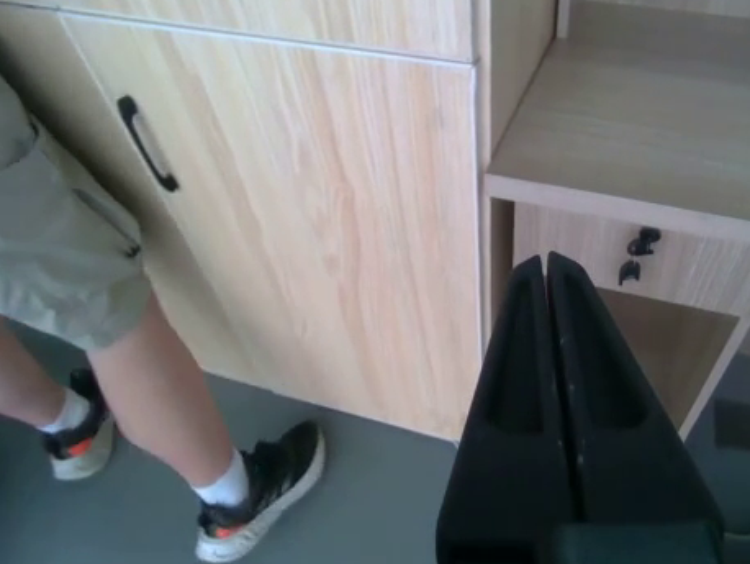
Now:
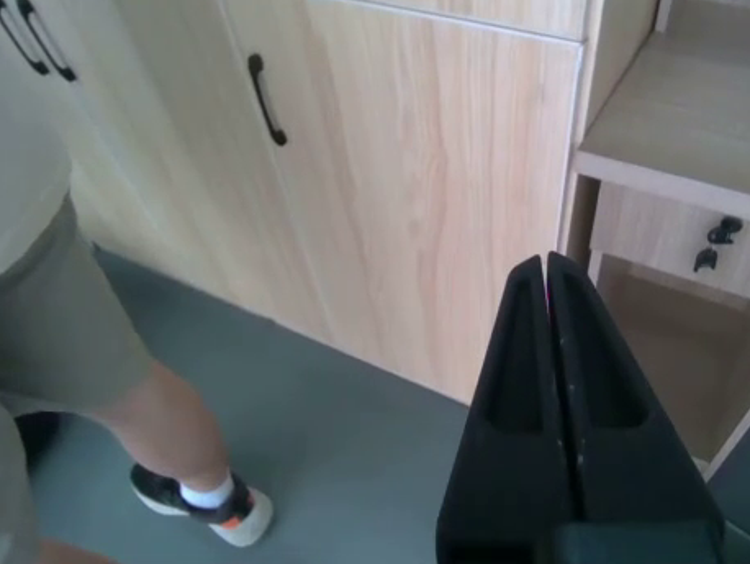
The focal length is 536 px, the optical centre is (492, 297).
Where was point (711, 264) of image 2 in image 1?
[635, 276]
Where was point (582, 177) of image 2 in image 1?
[494, 200]
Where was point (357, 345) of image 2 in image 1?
[291, 385]
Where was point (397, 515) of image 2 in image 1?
[352, 559]
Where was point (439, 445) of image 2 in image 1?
[390, 477]
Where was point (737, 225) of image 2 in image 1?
[656, 235]
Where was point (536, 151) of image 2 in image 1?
[443, 178]
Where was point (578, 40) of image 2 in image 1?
[469, 61]
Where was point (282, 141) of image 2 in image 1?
[173, 187]
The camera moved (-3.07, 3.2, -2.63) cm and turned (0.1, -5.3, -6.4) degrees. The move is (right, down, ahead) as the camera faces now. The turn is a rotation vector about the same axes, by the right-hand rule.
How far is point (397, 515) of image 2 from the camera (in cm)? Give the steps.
Same point in image 1: (352, 559)
Lens distortion: small
With the camera's turn undone = (352, 559) rotated by (-0.1, 5.3, 6.4) degrees = (376, 540)
Shift in y = 540 - 515 = 25 px
Pixels from centre = 540 - 297 = 243 px
Depth = (focal length × move down - pixels from centre × move ahead) / shift = (536 × 3.2 - 243 × (-2.63)) / 25 = (1715.2 - (-639.09)) / 25 = 2354.29 / 25 = 94.2 cm
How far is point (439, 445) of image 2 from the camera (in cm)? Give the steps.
Same point in image 1: (390, 477)
Lens distortion: small
With the camera's turn undone = (390, 477) rotated by (-0.1, 5.3, 6.4) degrees = (421, 466)
Shift in y = 466 - 445 = 21 px
Pixels from centre = 466 - 297 = 169 px
Depth = (focal length × move down - pixels from centre × move ahead) / shift = (536 × 3.2 - 169 × (-2.63)) / 21 = (1715.2 - (-444.47)) / 21 = 2159.67 / 21 = 102.8 cm
